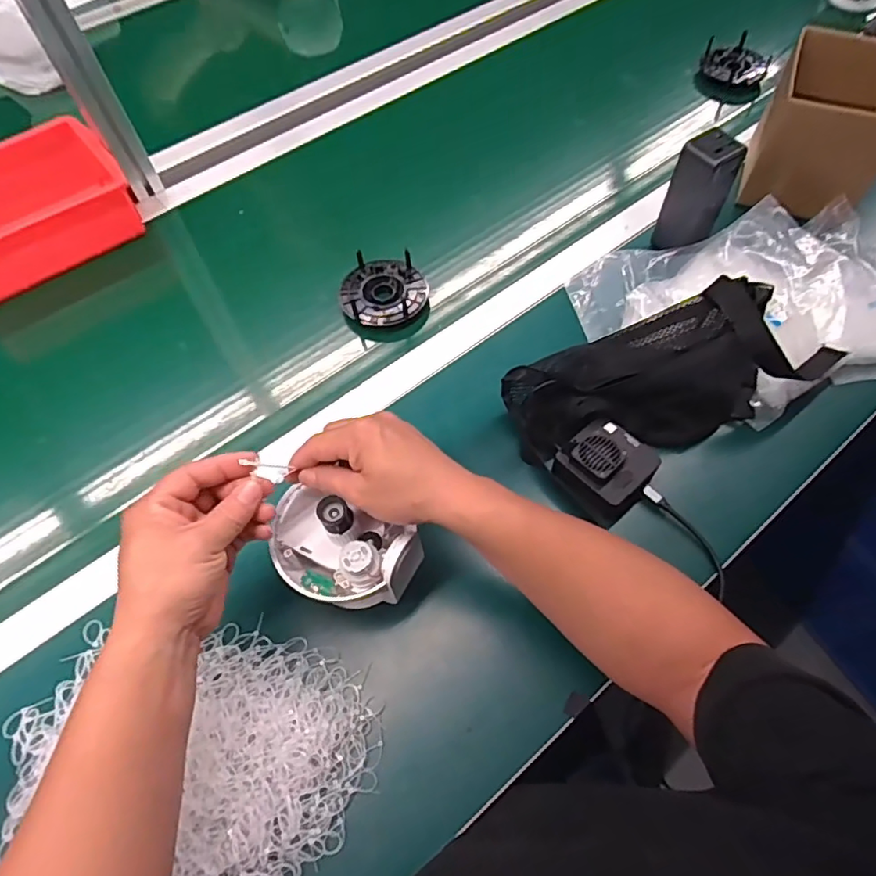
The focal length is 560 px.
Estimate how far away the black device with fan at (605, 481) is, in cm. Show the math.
Edge pixels: (585, 513), (654, 449)
Physical size: about 9.2 cm
Apparent size = sqrt((654 - 585)^2 + (513 - 449)^2) = 94 px
Distance = focal length * physical size / apparent size = 560 * 9.2 / 94 = 54.8 cm
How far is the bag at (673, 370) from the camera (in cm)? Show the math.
Edge pixels: (502, 396), (845, 353)
Physical size: about 34.3 cm
Apparent size = sqrt((845 - 502)^2 + (396 - 353)^2) = 346 px
Distance = focal length * physical size / apparent size = 560 * 34.3 / 346 = 55.5 cm
